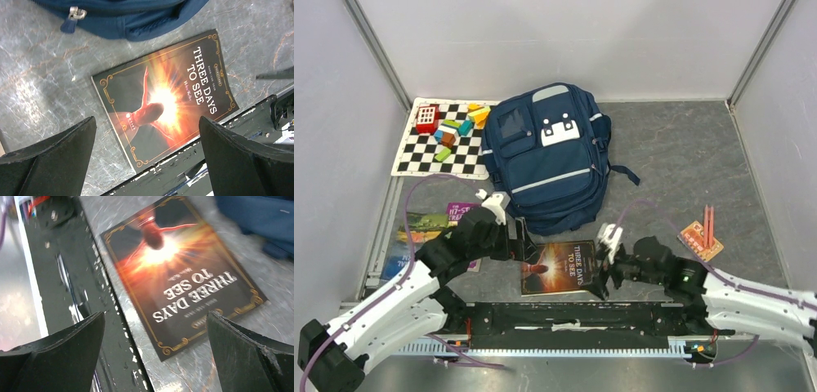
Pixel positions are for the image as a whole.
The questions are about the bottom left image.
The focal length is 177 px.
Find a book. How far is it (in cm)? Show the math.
Pixel: (180, 273)
Edges: (129, 296), (223, 243)
Size in the image = sqrt((223 - 129)^2 + (296 - 243)^2) = 108 px
True size: about 14.2 cm
Distance = focal length * true size / size in the image = 177 * 14.2 / 108 = 23.3 cm
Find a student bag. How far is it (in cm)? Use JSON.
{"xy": [287, 228], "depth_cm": 18.2}
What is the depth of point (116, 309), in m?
0.25
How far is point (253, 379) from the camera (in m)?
0.08
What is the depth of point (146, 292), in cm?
23.4
